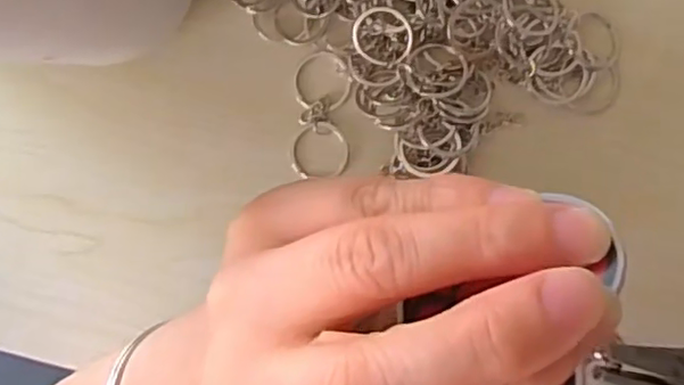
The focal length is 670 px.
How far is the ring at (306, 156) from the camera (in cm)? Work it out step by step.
Edges: (320, 119), (320, 177)
Physical span ≈ 2.4 cm
Apparent span = 177 - 119 = 58 px
Distance = focal length * physical span / apparent span = 670 * 2.4 / 58 = 27.7 cm
